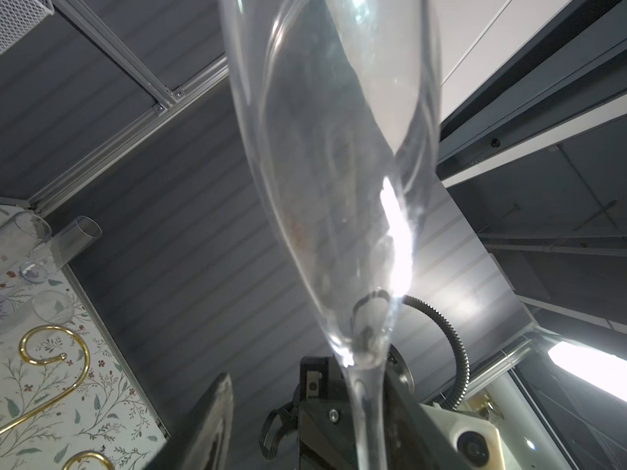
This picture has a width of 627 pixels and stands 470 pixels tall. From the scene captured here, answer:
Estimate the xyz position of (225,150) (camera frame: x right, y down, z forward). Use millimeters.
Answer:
(-245, -219, 721)

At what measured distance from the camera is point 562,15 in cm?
133.9

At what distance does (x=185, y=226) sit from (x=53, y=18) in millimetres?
437

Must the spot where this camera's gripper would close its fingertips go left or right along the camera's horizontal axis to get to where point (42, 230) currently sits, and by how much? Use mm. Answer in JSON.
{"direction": "left", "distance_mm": 403}

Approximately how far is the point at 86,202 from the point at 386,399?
0.935 meters

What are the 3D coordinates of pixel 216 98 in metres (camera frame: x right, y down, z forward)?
(-0.272, -0.354, 0.725)

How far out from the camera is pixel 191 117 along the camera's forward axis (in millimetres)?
724

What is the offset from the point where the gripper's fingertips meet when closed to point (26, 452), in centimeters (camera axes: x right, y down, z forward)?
(-46.0, 27.7, 31.3)

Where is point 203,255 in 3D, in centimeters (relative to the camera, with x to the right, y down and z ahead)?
(-30.4, 5.4, 71.5)

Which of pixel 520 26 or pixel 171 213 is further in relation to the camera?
pixel 520 26

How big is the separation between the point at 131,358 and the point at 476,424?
83.2 centimetres

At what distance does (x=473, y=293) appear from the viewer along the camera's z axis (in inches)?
27.83

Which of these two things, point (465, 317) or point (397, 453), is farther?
point (465, 317)

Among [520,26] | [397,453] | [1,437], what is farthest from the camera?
[520,26]

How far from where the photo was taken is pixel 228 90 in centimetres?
72.5

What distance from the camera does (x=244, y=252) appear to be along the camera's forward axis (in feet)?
2.343

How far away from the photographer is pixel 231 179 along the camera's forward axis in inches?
28.29

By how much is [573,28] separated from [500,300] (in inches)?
77.88

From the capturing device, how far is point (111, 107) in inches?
24.41

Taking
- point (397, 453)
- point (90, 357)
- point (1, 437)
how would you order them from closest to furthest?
point (397, 453) → point (1, 437) → point (90, 357)

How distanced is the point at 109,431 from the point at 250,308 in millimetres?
368

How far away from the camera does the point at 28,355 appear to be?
46.7cm

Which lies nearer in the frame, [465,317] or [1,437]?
[1,437]

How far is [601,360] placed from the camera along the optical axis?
523mm

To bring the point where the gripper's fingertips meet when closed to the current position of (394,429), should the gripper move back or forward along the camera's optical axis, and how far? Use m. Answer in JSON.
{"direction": "back", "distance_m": 0.018}

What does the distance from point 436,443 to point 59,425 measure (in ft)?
2.280

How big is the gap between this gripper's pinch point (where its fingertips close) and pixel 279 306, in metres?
0.637
